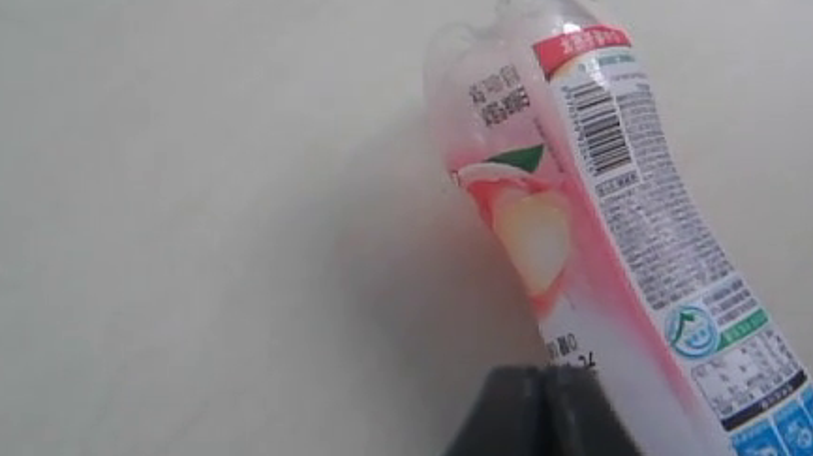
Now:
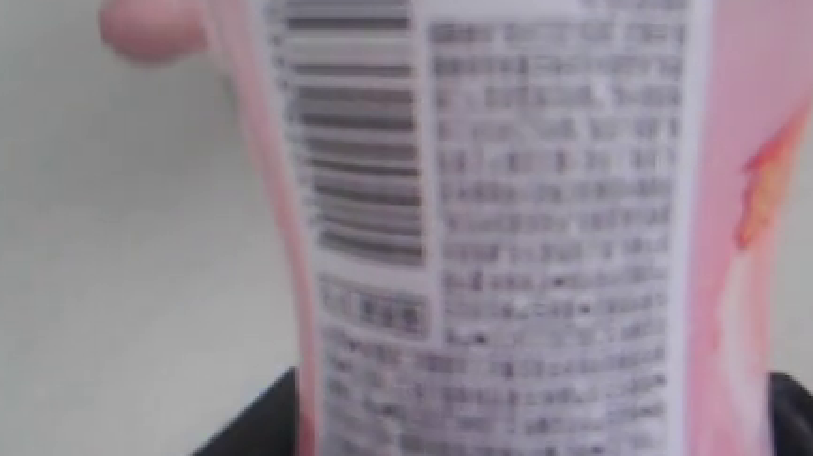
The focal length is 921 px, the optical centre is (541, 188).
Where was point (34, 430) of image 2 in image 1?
[255, 376]
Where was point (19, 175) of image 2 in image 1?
[188, 162]
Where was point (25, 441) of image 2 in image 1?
[249, 388]
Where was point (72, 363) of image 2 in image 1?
[275, 312]
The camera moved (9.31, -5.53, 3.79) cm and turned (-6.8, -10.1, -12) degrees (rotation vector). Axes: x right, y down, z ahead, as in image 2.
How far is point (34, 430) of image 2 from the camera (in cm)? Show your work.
Match in image 1: (255, 376)
Lens distortion: small
Corrected for the turn = (255, 376) rotated by (6.8, 10.1, 12) degrees = (407, 216)
Disparity in x = 407 - 34 = 373 px
Pixels from centre = 407 - 541 = -134 px
Depth = (focal length × move right - pixels from centre × move ahead) / disparity = (921 × 9.31 - (-134) × 3.79) / 373 = (8574.51 - (-507.86)) / 373 = 9082.37 / 373 = 24.3 cm
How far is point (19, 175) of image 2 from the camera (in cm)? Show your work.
Match in image 1: (188, 162)
Lens distortion: small
Corrected for the turn = (188, 162) rotated by (6.8, 10.1, 12) degrees = (383, 2)
Disparity in x = 383 - 19 = 364 px
Pixels from centre = 383 - 541 = -158 px
Depth = (focal length × move right - pixels from centre × move ahead) / disparity = (921 × 9.31 - (-158) × 3.79) / 364 = (8574.51 - (-598.82)) / 364 = 9173.33 / 364 = 25.2 cm
